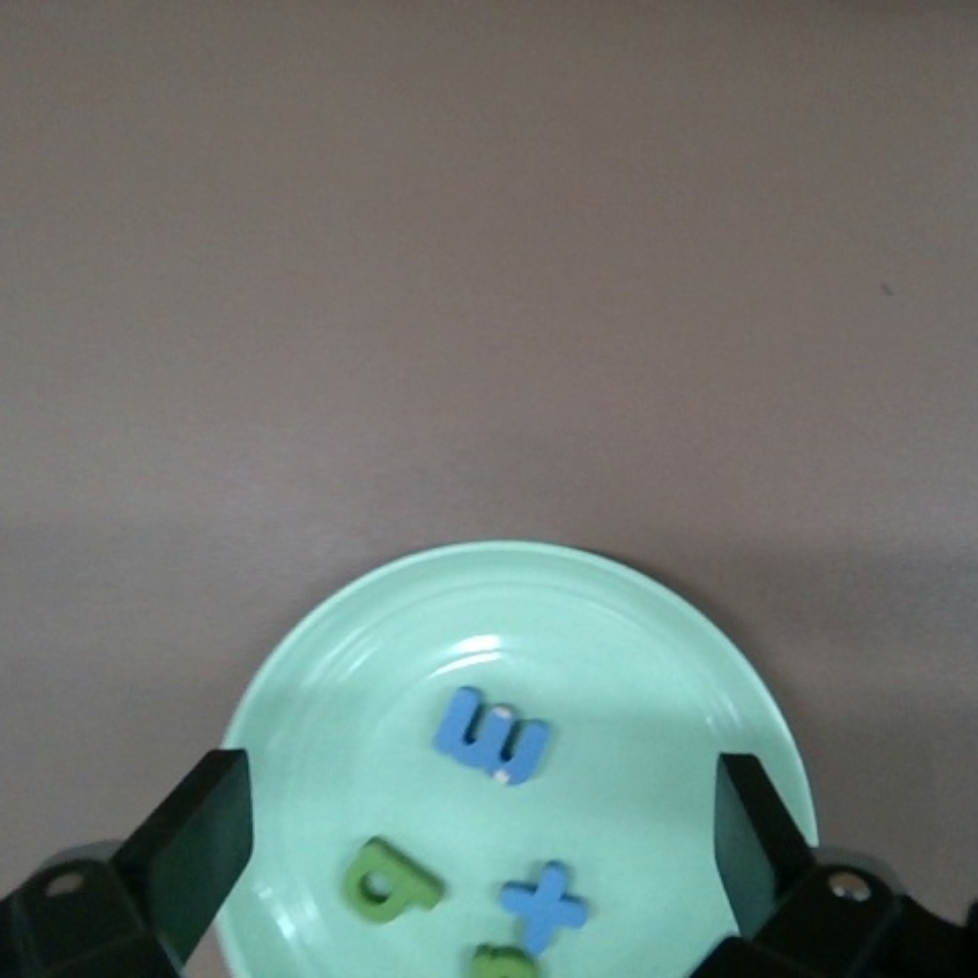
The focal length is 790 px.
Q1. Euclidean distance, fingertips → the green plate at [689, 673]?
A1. about 12.1cm

